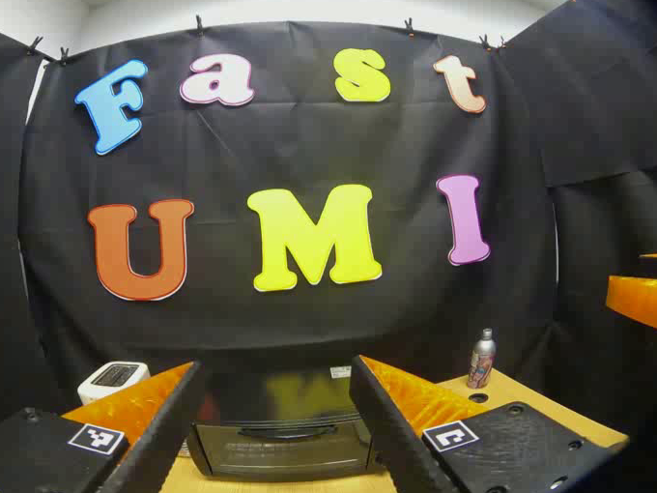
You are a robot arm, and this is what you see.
Prompt: Which is at a greater distance from the camera, the spot at x=530, y=126 or the spot at x=464, y=406?
Response: spot at x=530, y=126

Prompt: Which is at a greater distance from the camera, the spot at x=420, y=389 or the spot at x=452, y=112?
Response: spot at x=452, y=112

Prompt: Please give distance of the spot at x=464, y=406 from the spot at x=306, y=270. I need it in centimetres.
Response: 66.3

Prompt: Checking: how far is the spot at x=338, y=248 from my camera right now (centimetres)?
Response: 76.9

